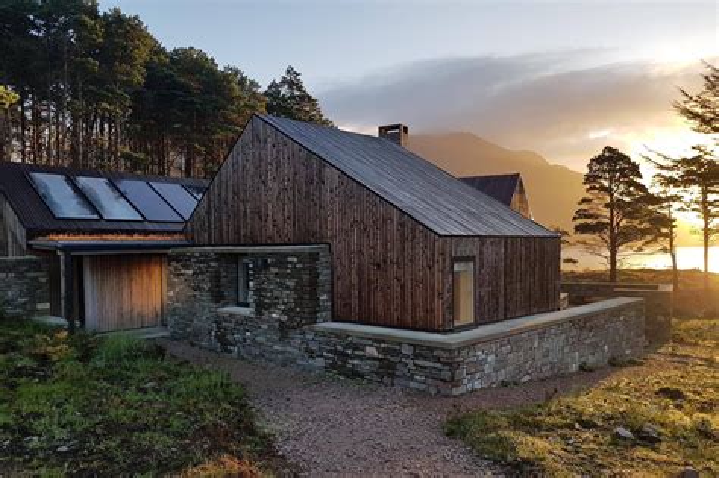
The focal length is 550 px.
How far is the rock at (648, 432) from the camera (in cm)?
828.9
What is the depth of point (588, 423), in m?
8.69
